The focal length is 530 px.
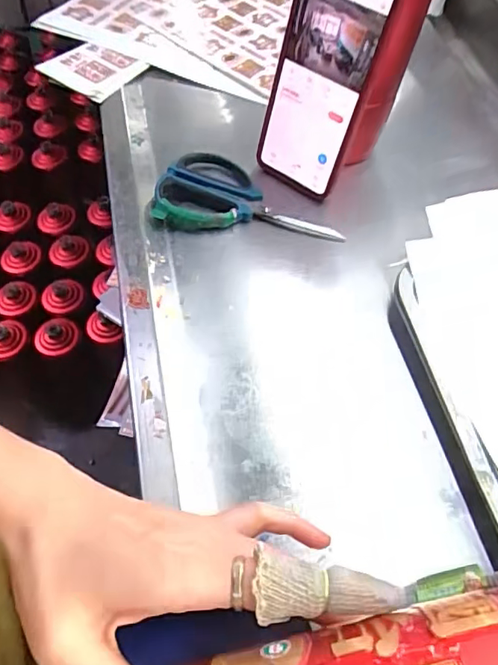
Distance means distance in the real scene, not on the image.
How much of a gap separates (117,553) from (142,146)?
0.418 metres

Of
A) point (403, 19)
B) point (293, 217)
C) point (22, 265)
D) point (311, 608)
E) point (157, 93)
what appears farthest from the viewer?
point (22, 265)

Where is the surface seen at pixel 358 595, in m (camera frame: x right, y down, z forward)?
(0.043, 0.102, 0.203)

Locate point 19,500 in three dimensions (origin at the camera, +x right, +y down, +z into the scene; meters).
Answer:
(-0.106, 0.077, 0.234)

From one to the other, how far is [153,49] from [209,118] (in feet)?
0.347

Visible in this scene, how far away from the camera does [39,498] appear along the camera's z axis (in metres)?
0.238

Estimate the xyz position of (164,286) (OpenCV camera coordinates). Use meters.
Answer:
(-0.067, -0.036, 0.417)

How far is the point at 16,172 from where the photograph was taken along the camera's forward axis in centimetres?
113.7

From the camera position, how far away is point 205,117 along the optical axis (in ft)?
1.913

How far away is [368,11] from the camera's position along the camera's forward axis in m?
0.405

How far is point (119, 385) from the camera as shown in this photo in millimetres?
661

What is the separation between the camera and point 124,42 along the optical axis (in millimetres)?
603

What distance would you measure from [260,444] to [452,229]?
235 mm

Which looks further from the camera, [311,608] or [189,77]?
[189,77]

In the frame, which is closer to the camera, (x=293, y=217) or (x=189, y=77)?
(x=293, y=217)

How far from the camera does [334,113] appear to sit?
441 millimetres

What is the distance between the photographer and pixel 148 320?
1.297ft

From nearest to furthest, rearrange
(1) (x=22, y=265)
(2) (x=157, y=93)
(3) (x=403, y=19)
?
1. (3) (x=403, y=19)
2. (2) (x=157, y=93)
3. (1) (x=22, y=265)

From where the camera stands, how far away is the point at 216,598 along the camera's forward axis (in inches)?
8.06

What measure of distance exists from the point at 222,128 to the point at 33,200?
0.727 meters

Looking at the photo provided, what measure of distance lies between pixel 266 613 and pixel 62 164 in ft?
3.721

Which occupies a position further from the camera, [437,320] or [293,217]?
[293,217]

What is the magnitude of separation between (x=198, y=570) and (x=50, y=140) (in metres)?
1.156
